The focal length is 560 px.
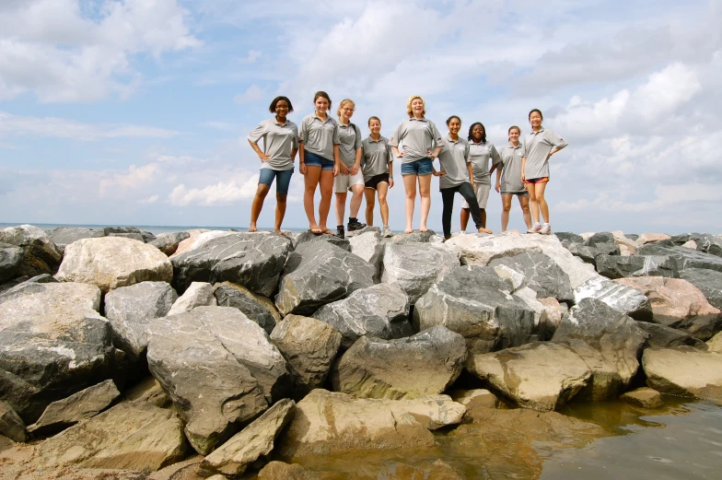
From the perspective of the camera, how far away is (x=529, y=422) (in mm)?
6121

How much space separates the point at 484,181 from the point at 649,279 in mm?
3725

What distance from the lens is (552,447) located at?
5633 mm

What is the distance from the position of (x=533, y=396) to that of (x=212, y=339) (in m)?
3.74

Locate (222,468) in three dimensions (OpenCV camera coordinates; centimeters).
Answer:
(-126, 207, 504)

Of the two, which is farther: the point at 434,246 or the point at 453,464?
the point at 434,246

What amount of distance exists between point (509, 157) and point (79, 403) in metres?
9.08

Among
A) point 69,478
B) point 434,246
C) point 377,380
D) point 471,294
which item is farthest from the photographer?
point 434,246

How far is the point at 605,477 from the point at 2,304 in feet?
22.5

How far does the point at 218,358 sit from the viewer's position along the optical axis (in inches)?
231

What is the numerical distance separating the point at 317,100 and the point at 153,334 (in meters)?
5.05

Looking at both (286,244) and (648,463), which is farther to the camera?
(286,244)

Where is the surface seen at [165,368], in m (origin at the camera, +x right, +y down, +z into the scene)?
(-2.04, 1.34, 5.79)

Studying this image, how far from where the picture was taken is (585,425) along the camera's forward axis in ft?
20.3

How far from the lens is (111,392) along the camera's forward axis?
596cm

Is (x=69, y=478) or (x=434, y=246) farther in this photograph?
(x=434, y=246)

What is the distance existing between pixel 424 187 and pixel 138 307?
17.7 ft

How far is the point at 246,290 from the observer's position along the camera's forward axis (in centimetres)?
803

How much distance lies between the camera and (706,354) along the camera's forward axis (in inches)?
313

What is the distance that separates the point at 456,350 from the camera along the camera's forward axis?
6.76 meters

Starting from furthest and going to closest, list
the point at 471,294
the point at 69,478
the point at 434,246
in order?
the point at 434,246 → the point at 471,294 → the point at 69,478

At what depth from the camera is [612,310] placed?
7.99 meters

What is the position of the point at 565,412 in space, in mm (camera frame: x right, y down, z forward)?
(2422, 2036, 6578)
